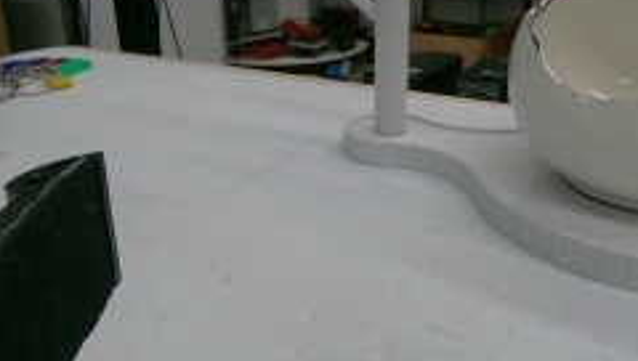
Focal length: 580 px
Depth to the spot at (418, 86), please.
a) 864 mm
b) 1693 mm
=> b
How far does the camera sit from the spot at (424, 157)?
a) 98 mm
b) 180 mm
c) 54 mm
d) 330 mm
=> d
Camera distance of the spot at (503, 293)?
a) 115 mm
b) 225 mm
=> b
